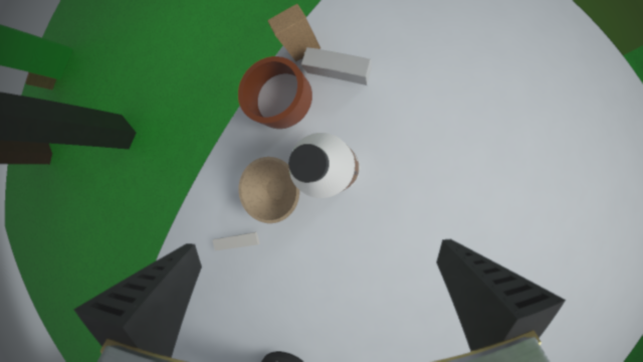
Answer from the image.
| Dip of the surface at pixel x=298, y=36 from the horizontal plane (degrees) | 90° |
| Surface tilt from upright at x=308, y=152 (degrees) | 90° |
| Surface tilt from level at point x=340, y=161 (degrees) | 60° |
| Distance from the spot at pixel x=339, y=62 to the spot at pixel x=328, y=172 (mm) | 173 mm |
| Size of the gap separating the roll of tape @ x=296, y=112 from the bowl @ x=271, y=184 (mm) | 41 mm |
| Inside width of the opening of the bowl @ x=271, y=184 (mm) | 78 mm |
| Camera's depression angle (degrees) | 78° |
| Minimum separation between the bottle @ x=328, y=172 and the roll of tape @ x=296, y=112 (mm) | 52 mm |
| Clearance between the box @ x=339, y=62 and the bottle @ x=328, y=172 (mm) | 88 mm |
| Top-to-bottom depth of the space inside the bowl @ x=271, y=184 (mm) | 31 mm |
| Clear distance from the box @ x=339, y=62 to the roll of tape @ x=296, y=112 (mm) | 6 mm |
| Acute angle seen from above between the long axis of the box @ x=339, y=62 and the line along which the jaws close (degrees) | 17° |
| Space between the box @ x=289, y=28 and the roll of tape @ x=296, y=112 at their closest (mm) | 13 mm |
